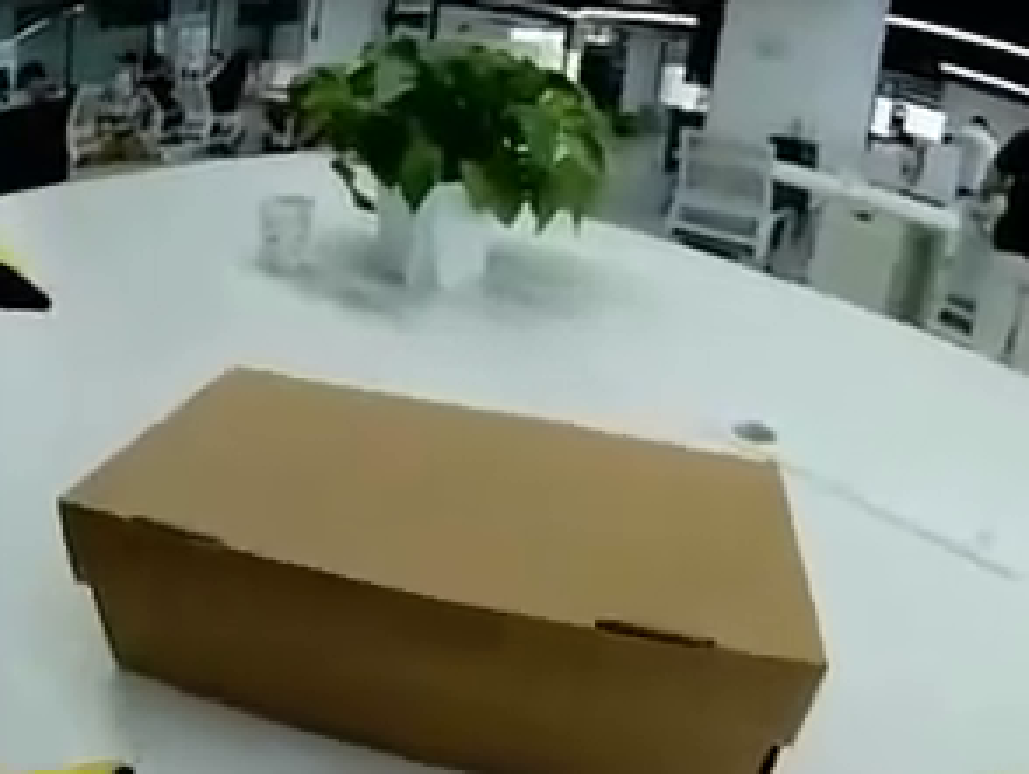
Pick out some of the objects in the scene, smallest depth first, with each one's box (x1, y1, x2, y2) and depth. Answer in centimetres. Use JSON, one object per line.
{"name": "green potted plant", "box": [294, 39, 609, 287], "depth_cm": 72.4}
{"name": "white cup", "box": [259, 196, 315, 273], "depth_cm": 85.5}
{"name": "gray mesh chair", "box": [665, 133, 784, 270], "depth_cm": 325.4}
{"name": "white pillar", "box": [620, 32, 665, 116], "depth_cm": 548.8}

